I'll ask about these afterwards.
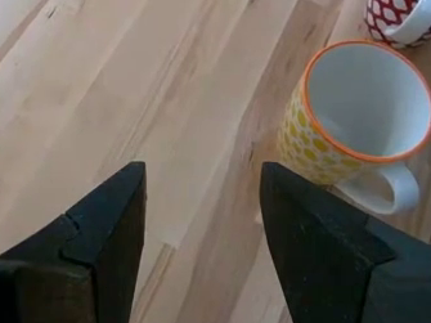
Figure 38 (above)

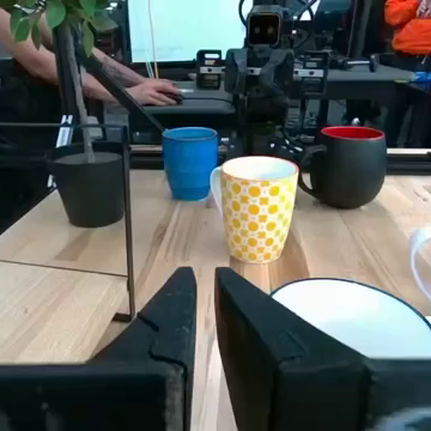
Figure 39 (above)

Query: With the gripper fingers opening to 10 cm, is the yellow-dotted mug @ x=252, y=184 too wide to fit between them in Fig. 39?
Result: no
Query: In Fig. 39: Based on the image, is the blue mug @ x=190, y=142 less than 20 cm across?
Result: yes
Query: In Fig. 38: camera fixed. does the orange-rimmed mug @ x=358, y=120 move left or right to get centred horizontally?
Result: left
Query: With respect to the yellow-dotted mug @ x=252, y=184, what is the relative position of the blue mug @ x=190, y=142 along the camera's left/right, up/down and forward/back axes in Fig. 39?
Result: left: 5.7 cm / up: 7.3 cm / forward: 17.1 cm
